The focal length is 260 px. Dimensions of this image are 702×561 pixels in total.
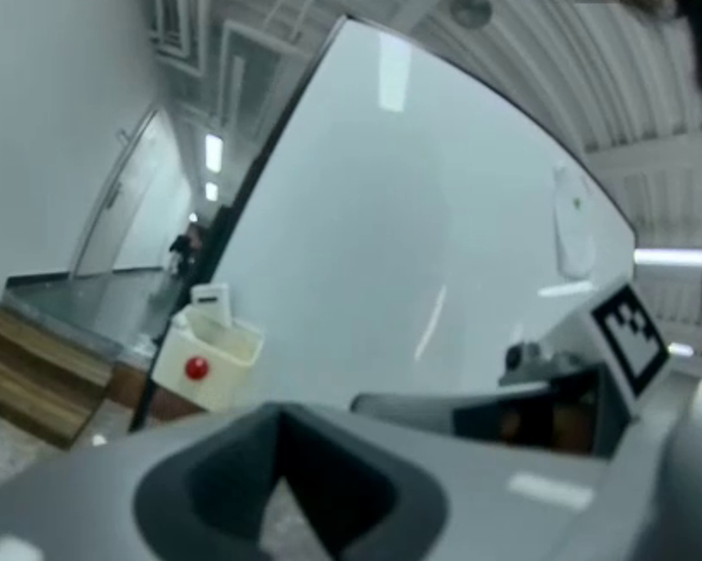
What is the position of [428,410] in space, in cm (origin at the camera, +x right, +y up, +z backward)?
(4.2, -6.6, -12.9)

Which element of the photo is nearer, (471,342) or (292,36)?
(471,342)

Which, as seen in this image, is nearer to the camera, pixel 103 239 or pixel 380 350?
pixel 380 350

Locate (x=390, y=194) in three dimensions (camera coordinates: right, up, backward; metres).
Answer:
(0.074, 0.152, -0.461)

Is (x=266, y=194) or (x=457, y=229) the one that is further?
(x=457, y=229)

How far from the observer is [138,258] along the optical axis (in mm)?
3041

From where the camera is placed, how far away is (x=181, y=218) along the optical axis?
413.2cm

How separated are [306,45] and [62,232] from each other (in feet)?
7.77

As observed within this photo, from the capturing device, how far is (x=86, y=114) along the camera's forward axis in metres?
0.96

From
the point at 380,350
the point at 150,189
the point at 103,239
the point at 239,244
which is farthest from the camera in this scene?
the point at 150,189

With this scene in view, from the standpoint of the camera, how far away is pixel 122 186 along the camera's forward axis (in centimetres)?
190.8

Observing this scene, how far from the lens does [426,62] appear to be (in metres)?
0.51

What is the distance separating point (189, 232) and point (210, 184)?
119.9 cm

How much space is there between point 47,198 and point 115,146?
0.89 m

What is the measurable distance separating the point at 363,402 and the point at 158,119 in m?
3.34

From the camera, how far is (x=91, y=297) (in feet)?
4.96

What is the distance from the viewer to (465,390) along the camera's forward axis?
1.621ft

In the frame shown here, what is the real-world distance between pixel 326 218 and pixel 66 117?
1880 millimetres

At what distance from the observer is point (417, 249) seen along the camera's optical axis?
47.0 cm

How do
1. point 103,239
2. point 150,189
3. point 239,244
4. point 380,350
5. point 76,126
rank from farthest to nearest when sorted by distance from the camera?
point 150,189 → point 103,239 → point 76,126 → point 380,350 → point 239,244

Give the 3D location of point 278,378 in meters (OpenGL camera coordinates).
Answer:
(-0.113, -0.163, -0.399)

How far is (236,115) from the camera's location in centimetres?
232.4

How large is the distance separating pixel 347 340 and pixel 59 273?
2571mm
